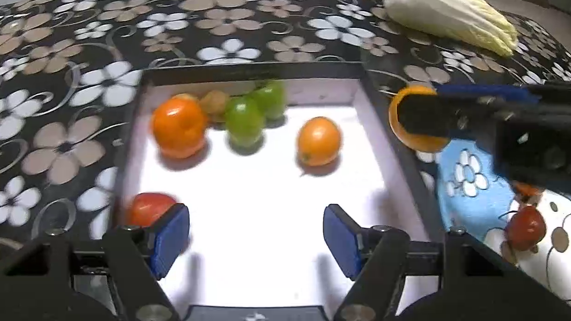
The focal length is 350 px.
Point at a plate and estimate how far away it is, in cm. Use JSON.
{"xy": [470, 188], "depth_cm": 22.3}
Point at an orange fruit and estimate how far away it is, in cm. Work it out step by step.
Location: (180, 132)
Endpoints: (167, 99), (194, 156)
Apparent span = √((194 - 167)² + (156 - 99)²) = 63 px
Physical span ≈ 4.1 cm
Depth = focal length · physical span / apparent span = 350 · 4.1 / 63 = 22.8 cm
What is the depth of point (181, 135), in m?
0.217
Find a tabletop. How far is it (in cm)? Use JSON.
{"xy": [26, 99], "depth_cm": 27.8}
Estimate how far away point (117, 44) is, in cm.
34.7
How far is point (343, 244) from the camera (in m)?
0.113
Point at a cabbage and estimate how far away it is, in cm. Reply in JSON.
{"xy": [442, 9], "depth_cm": 35.6}
